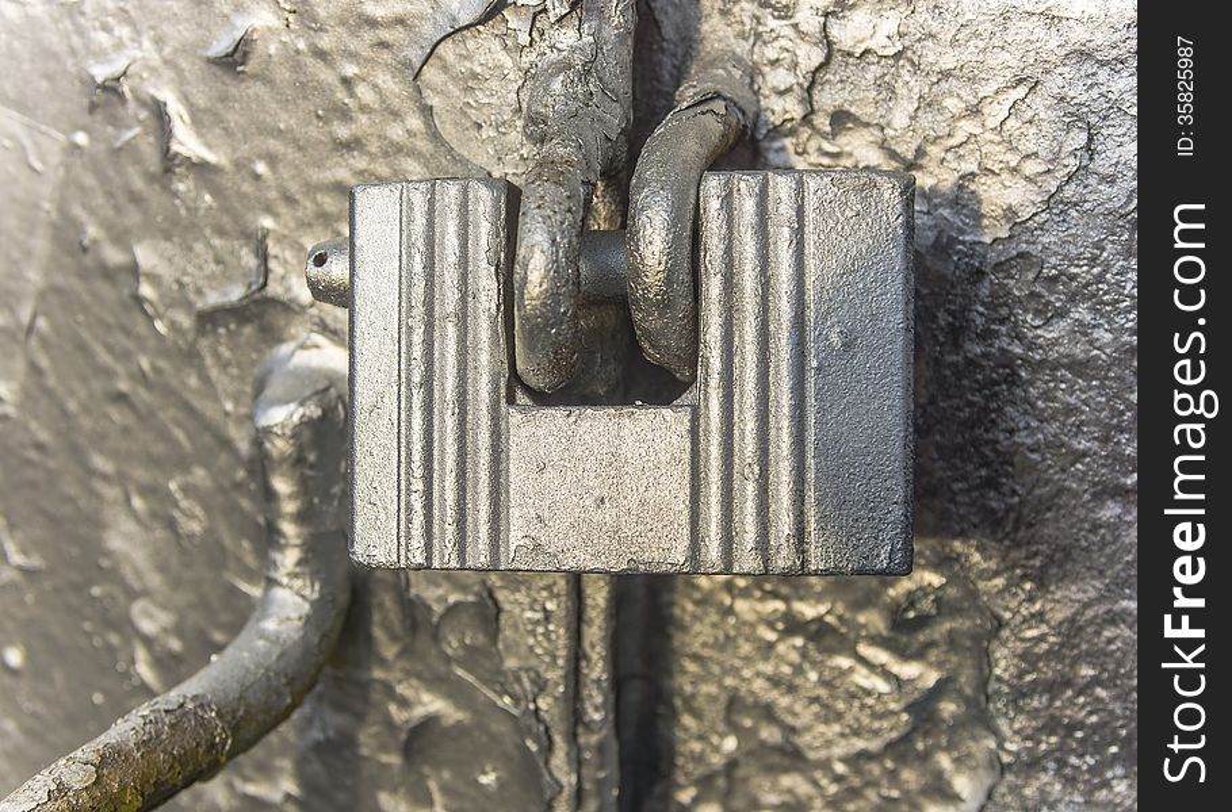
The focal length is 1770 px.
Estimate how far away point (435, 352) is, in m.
0.274
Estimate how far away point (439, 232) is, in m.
0.273
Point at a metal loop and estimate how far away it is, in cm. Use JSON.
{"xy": [674, 226], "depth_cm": 26.5}
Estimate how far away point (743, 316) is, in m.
0.268
